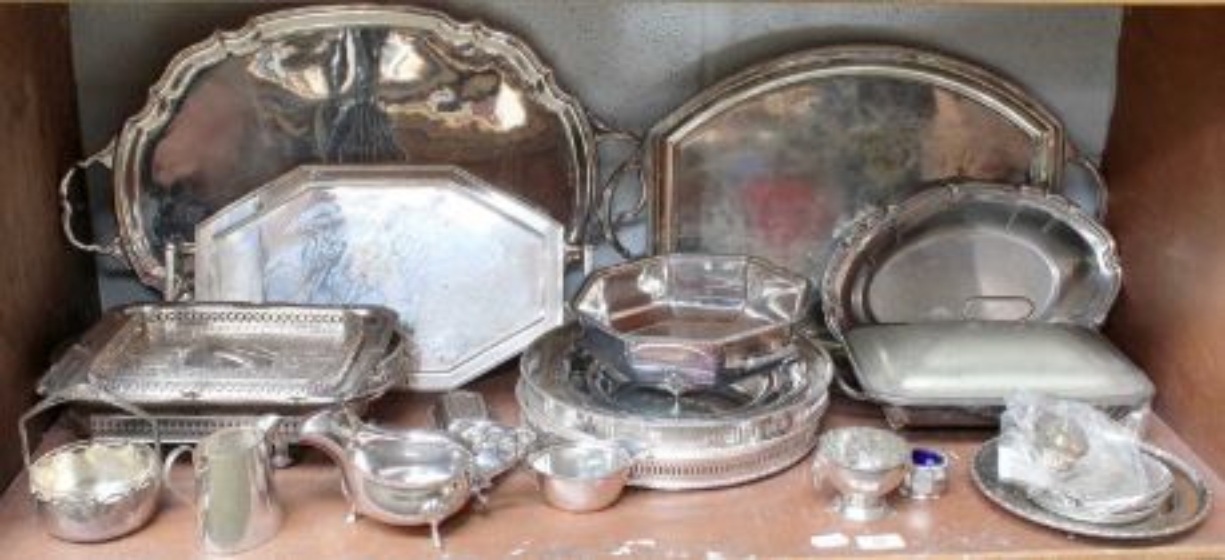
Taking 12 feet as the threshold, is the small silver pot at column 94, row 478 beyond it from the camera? No
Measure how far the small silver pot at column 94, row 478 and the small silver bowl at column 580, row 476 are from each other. It's about 1.6 feet.
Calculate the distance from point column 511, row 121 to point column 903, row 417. About 1.8 feet, straight-line.
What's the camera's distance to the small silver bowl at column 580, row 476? The camera is 6.9 feet from the small silver bowl at column 580, row 476.
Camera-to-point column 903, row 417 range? It's roughly 7.4 feet from the lens.
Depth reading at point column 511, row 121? Around 7.8 feet.
